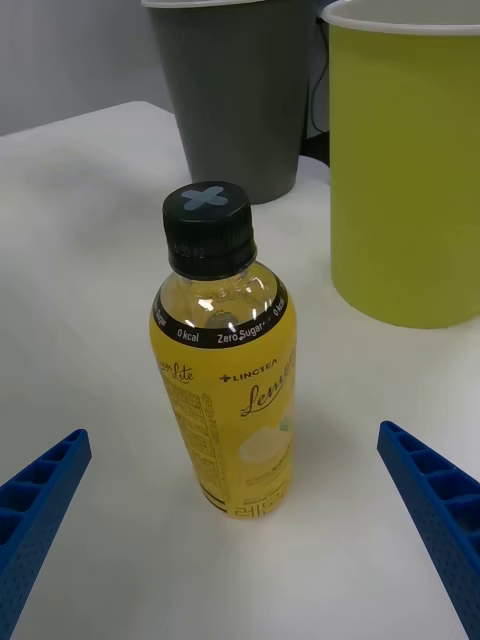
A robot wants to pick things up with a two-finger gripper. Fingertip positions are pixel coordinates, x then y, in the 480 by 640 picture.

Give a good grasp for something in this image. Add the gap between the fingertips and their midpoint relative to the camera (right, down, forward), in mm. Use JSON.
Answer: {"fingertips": [[154, 266], [282, 278]], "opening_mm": 51, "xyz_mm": [-7, -19, 150]}

